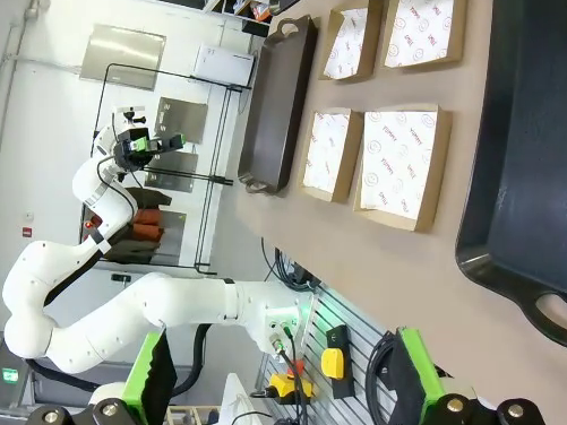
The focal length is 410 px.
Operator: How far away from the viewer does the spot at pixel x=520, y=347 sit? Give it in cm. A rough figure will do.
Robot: Roughly 32 centimetres.
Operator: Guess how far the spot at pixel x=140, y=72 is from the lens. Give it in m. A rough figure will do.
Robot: Around 3.80 metres.
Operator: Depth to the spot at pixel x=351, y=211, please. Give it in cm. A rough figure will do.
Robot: That's 61 centimetres.
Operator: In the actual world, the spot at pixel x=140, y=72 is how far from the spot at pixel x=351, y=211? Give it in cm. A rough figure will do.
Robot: Roughly 381 centimetres in a straight line.
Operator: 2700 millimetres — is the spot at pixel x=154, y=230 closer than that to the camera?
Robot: no
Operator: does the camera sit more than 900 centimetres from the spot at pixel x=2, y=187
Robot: no
